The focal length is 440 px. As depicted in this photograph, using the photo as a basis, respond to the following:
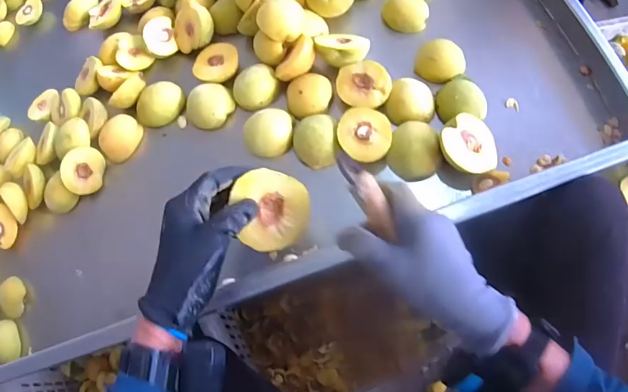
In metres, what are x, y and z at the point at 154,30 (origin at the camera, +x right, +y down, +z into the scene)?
(-0.234, -0.245, 0.586)

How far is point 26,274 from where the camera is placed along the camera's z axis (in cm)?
55.9

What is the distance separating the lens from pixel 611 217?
14.57 inches

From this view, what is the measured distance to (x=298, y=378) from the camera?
0.667m

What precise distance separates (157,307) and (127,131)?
308mm

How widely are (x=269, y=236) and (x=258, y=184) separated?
0.050 m

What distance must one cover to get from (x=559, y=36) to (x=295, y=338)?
2.021 feet

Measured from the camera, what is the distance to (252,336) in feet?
2.290

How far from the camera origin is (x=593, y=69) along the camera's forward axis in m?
0.502

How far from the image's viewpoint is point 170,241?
0.374 meters

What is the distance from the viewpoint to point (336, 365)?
2.151 ft

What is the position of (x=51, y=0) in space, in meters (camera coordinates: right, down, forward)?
(-0.558, -0.426, 0.754)

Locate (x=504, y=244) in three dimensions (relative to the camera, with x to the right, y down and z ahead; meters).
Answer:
(0.197, 0.047, 0.427)

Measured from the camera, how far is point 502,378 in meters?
0.305

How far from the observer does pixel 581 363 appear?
0.940 feet

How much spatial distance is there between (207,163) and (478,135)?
13.32 inches

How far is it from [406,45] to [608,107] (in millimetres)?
295
